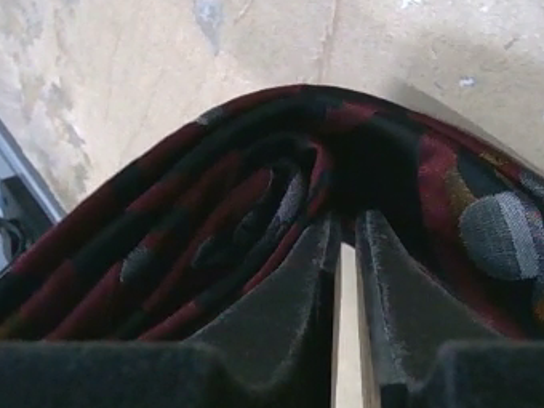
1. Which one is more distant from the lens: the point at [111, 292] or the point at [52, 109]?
point at [52, 109]
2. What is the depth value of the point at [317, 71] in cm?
17.7
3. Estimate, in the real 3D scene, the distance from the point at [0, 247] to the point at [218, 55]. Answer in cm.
37.1
